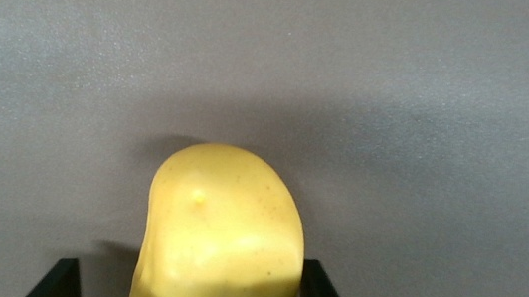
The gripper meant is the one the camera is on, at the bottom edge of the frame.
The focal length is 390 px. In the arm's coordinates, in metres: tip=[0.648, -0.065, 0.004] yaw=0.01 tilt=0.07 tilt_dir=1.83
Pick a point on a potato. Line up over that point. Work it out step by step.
Potato: pixel (218, 265)
Where the gripper would land: (190, 285)
Offset right in the image ≈ 0.013 m
Offset up in the image ≈ 0.024 m
Image right, in the arm's axes = (cos(yaw), sin(yaw)) = (cos(0.01), sin(0.01)) = (1.000, 0.010)
Image up, in the arm's axes = (-sin(yaw), cos(yaw)) = (-0.010, 1.000)
Move = offset right · image right + offset up · image up = 0.013 · (1.000, 0.010) + 0.024 · (-0.010, 1.000) = (0.013, 0.024) m
Goal = tip + move = (0.648, -0.065) + (0.013, 0.024) = (0.661, -0.041) m
Length of the move = √(0.013² + 0.024²) = 0.027 m
Lined up before the move (within 0.02 m)? 0.027 ≥ 0.02, so no
